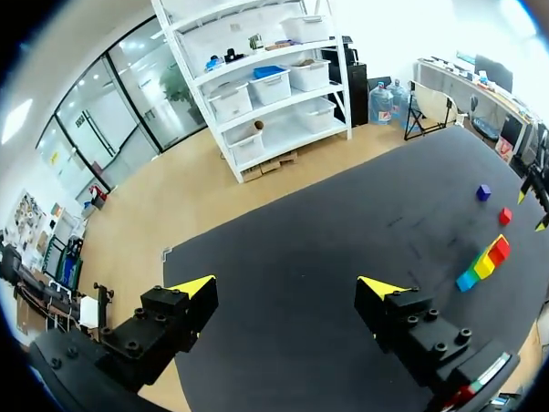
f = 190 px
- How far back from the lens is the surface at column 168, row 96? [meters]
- roughly 2.166 m
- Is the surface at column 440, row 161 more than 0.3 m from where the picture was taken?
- yes
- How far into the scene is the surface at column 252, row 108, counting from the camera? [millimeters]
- roughly 1252 mm
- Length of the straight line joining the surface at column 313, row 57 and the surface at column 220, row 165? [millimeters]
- roughly 1449 mm
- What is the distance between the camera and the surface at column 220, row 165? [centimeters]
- roughly 193.3 cm
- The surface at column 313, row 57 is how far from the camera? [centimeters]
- roughly 139.6 cm
